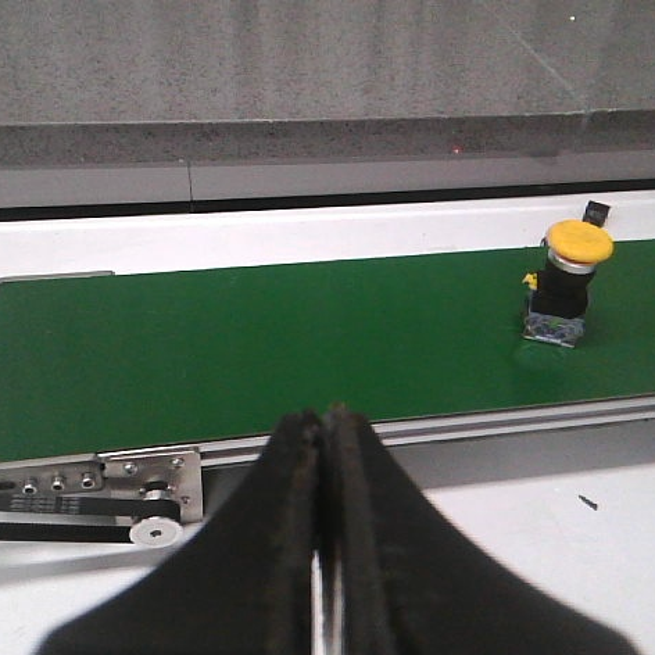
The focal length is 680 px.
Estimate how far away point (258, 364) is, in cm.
41.2
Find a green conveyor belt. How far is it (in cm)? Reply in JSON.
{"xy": [122, 361], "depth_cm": 40.8}
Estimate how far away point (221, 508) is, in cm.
8.4
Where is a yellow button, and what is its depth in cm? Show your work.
Location: (579, 242)
Edges: (548, 241), (612, 241)
Size in pixels = 612 - 548 = 64 px
True size ≈ 3.6 cm
Distance = focal length * true size / size in pixels = 680 * 3.6 / 64 = 38.2 cm
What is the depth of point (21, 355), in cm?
40.7
